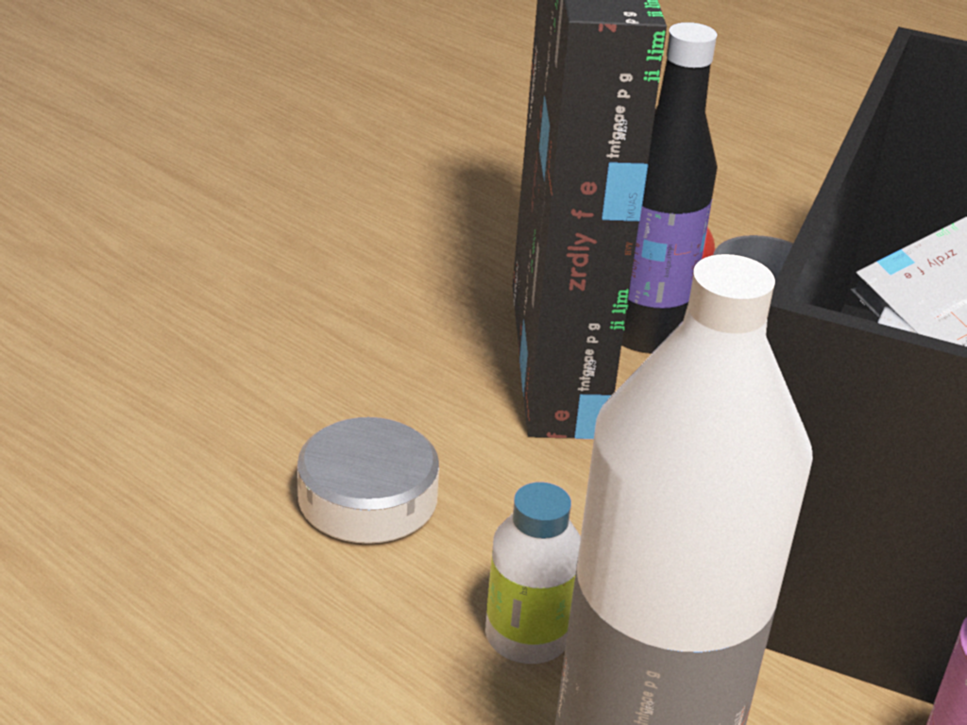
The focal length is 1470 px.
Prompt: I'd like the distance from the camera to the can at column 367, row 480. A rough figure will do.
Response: About 87 cm.

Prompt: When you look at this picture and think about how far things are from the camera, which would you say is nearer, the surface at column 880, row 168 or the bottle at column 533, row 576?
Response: The bottle at column 533, row 576.

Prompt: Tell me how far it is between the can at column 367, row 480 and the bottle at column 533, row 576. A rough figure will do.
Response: About 14 cm.

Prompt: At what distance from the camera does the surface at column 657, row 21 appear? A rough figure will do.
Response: About 80 cm.

